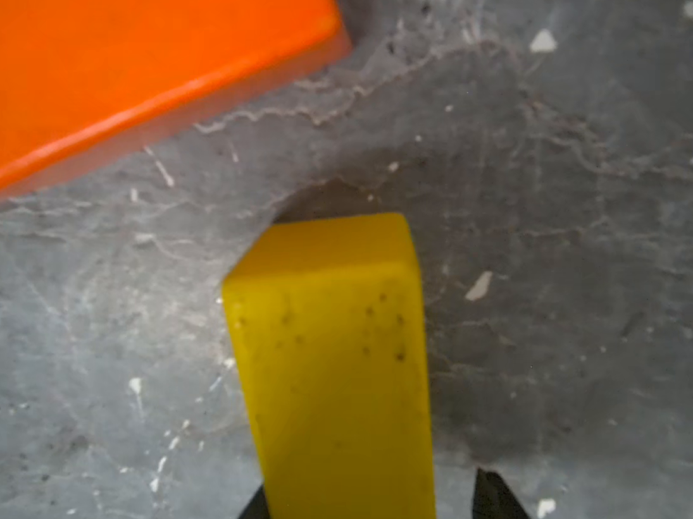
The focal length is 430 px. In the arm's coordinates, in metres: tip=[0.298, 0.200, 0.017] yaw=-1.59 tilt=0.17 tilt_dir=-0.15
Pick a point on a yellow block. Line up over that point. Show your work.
Yellow block: at (355, 477)
Where the gripper would land: (395, 490)
Error right in the picture ≈ -0.007 m
Error up in the picture ≈ 0.023 m
Picture right, in the arm's axes = (cos(yaw), sin(yaw)) = (cos(-1.59), sin(-1.59)) = (-0.019, -1.000)
Picture up, in the arm's axes = (-sin(yaw), cos(yaw)) = (1.000, -0.019)
Move = error right * picture right + error up * picture up = -0.007 * (-0.019, -1.000) + 0.023 * (1.000, -0.019) = (0.023, 0.007) m
New position = tip + move = (0.298, 0.200) + (0.023, 0.007) = (0.321, 0.207) m
Distance to move = sqrt(0.023^2 + 0.007^2) = 0.024 m
Lined up already (within 0.02 m)? 0.024 >= 0.02, so no
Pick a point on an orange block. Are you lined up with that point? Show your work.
Orange block: at (30, 6)
Where the gripper would land: (395, 490)
Error right in the picture ≈ -0.041 m
Error up in the picture ≈ 0.086 m
Picture right, in the arm's axes = (cos(yaw), sin(yaw)) = (cos(-1.59), sin(-1.59)) = (-0.019, -1.000)
Picture up, in the arm's axes = (-sin(yaw), cos(yaw)) = (1.000, -0.019)
Move = error right * picture right + error up * picture up = -0.041 * (-0.019, -1.000) + 0.086 * (1.000, -0.019) = (0.087, 0.039) m
New position = tip + move = (0.298, 0.200) + (0.087, 0.039) = (0.385, 0.239) m
Distance to move = sqrt(0.087^2 + 0.039^2) = 0.095 m
Lined up (within 0.02 m)? 0.095 >= 0.02, so no
